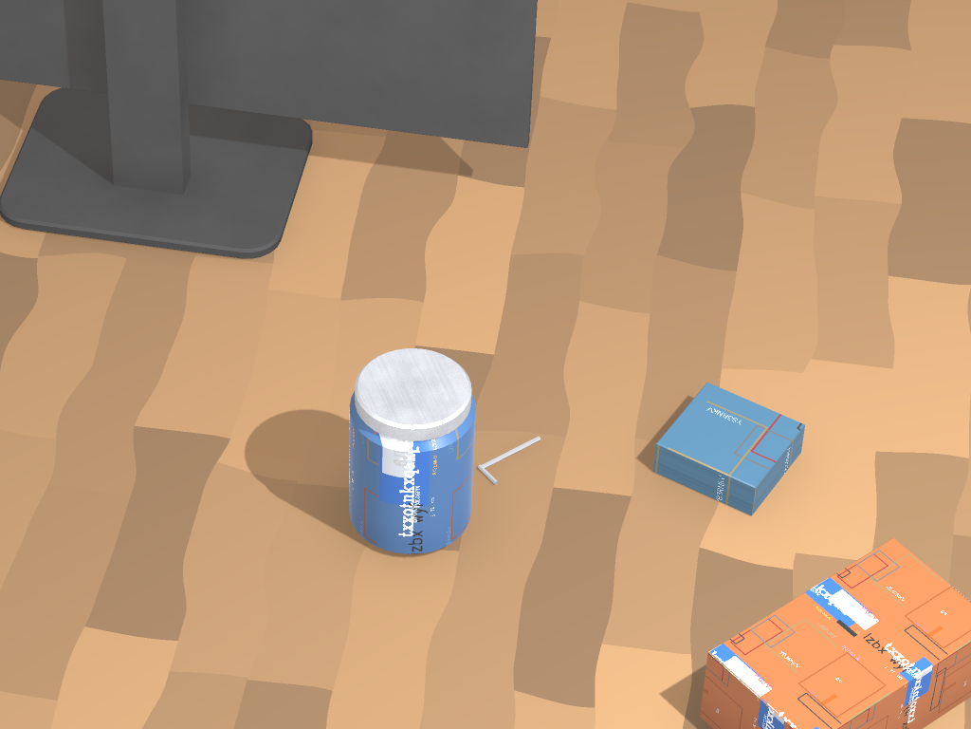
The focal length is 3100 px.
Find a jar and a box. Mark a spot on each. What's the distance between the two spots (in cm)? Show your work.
Jar: at (412, 451), depth ≈ 205.7 cm
Box: at (728, 448), depth ≈ 217.7 cm
Difference in the image plane ≈ 21.9 cm
Depth difference = 217.7 - 205.7 = 12.0 cm
Total distance = sqrt(difference in the image plane^2 + depth difference^2) = sqrt(21.9^2 + 12.0^2) = 25.0 cm
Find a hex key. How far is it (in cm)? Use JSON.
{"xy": [503, 457], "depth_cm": 220.1}
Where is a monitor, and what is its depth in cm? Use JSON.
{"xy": [239, 104], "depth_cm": 235.1}
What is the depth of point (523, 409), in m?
2.240
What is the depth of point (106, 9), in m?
2.275
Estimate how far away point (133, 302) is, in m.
2.309
